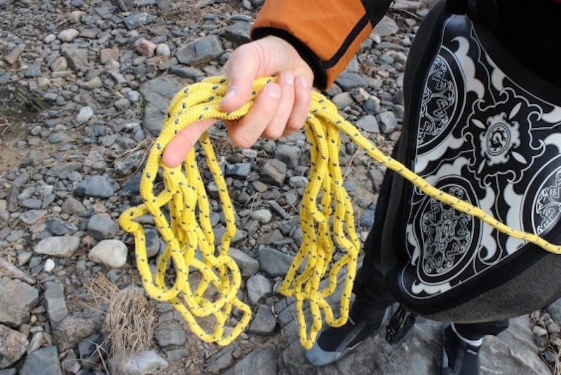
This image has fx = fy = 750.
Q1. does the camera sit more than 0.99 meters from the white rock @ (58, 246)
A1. Yes

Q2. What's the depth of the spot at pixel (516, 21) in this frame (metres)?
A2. Around 1.09 meters.

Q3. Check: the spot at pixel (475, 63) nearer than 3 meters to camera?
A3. Yes

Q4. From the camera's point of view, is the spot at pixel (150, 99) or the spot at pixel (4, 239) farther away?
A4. The spot at pixel (150, 99).

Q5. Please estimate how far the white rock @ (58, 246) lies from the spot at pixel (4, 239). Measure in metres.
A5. Roughly 0.15 meters in a straight line.

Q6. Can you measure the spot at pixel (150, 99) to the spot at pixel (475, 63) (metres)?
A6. Around 1.44 meters, point to point.

